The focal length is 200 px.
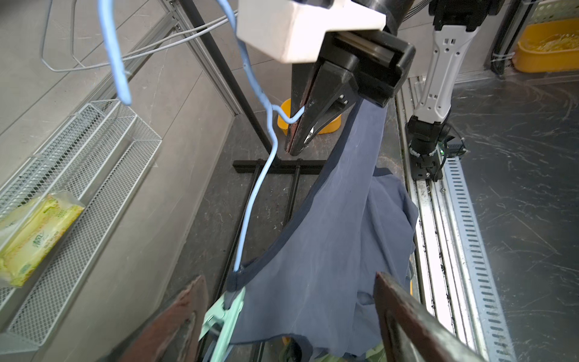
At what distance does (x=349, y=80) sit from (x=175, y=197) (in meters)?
0.737

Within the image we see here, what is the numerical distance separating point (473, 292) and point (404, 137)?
1.337ft

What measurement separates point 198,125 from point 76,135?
39.5cm

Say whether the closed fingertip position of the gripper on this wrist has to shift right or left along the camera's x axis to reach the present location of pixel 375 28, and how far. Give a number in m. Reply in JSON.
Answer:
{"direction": "right", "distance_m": 0.057}

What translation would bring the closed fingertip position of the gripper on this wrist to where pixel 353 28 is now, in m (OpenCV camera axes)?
(0.036, -0.127, 0.020)

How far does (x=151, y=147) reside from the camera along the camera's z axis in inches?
21.98

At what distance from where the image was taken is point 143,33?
0.642m

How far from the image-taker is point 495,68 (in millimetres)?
657

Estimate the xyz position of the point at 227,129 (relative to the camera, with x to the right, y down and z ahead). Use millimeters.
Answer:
(-299, -199, 985)

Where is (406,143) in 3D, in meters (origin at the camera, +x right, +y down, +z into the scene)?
(0.365, -0.085, 0.630)

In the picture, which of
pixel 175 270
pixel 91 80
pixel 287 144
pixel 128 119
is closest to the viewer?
pixel 287 144

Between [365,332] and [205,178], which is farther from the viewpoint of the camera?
[205,178]

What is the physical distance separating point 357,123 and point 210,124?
2.589 feet

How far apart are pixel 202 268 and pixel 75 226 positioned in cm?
32.4

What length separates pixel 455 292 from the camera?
0.424 m

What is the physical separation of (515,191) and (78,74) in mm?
1083

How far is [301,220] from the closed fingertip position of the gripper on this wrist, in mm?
117

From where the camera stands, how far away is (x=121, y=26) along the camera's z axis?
0.584 m

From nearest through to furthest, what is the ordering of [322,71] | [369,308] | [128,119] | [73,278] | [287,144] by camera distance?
[322,71] < [287,144] < [369,308] < [73,278] < [128,119]

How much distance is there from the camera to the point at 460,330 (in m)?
0.394

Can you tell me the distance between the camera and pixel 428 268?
46.2cm

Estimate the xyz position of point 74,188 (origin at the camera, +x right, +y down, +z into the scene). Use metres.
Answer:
(-0.434, 0.030, 0.410)

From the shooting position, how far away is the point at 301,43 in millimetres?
89

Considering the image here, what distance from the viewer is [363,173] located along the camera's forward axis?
0.888 ft

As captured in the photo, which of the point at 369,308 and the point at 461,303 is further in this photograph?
the point at 461,303

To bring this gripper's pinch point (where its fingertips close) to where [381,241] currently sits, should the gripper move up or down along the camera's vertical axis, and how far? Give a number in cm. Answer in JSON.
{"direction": "down", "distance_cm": 6.3}

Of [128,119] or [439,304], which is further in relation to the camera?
[128,119]
